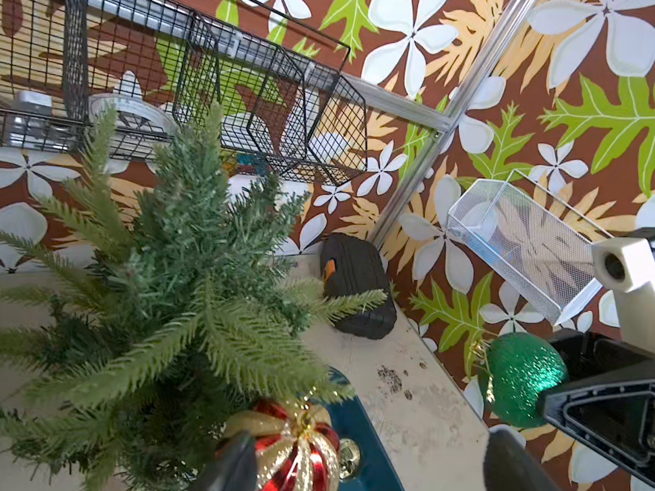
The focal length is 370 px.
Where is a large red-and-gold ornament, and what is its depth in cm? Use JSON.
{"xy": [292, 431], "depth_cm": 20.5}
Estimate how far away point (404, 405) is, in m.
0.70
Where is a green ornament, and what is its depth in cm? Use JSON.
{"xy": [524, 362], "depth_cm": 23.7}
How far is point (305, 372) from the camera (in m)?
0.19
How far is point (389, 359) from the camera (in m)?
0.77
